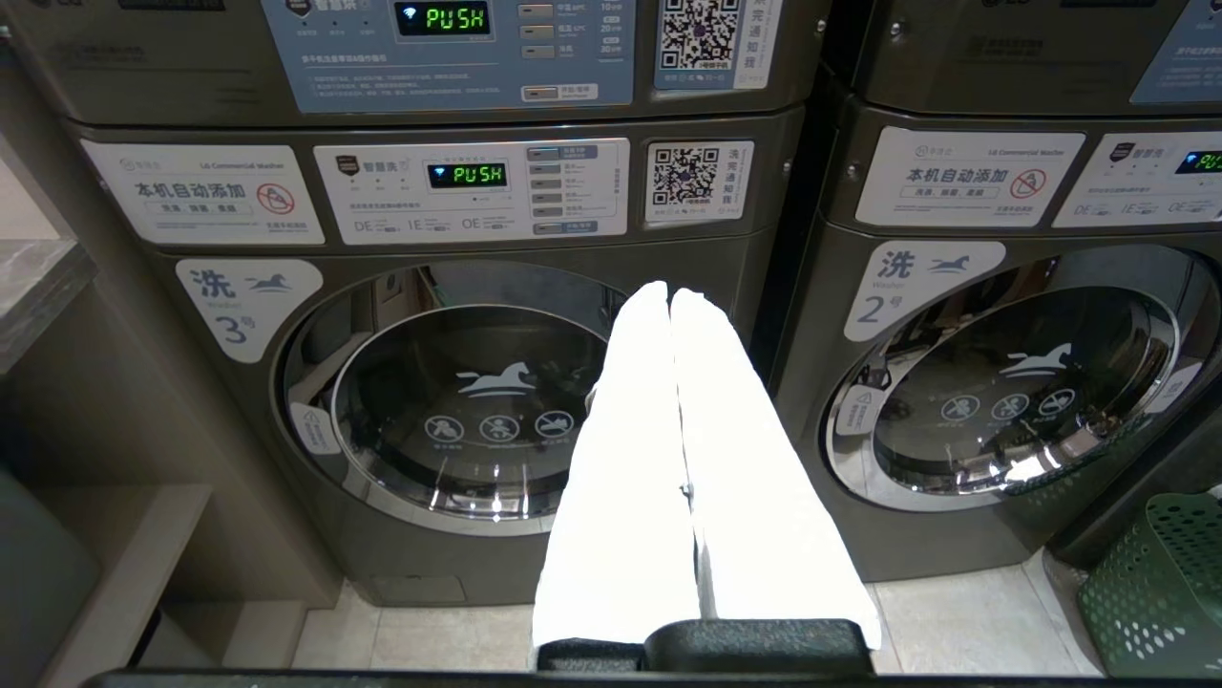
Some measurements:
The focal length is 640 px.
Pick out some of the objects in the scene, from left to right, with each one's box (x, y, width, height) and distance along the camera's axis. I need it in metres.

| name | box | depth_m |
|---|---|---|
| gray washing machine | [0, 0, 827, 606] | 0.620 |
| gray washing machine | [770, 81, 452, 500] | 0.781 |
| gray washing machine | [823, 0, 399, 117] | 0.536 |
| green plastic basket | [1078, 494, 144, 184] | 1.043 |

